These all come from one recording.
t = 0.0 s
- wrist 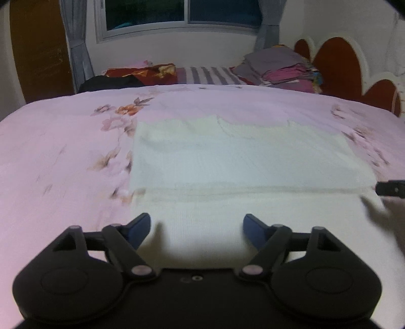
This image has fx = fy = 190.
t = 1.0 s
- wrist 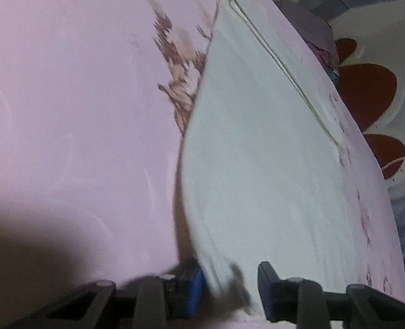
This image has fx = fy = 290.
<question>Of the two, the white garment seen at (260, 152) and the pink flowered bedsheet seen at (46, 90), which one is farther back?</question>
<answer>The white garment.</answer>
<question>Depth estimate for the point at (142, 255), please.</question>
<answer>Approximately 12.0 centimetres.</answer>
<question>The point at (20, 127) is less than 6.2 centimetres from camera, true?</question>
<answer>No.</answer>
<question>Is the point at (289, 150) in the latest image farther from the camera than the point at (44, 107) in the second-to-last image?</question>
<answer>No.</answer>
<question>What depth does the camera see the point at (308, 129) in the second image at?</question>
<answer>Approximately 39.0 centimetres.</answer>
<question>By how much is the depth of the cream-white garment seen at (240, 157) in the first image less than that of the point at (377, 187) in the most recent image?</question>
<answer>60.4 centimetres.</answer>
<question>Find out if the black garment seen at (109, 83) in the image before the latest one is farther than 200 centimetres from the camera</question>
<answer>No.</answer>
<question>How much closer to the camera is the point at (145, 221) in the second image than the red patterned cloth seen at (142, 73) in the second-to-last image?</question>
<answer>102.2 centimetres.</answer>
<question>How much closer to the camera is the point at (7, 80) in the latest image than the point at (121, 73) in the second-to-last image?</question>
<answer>109.2 centimetres.</answer>
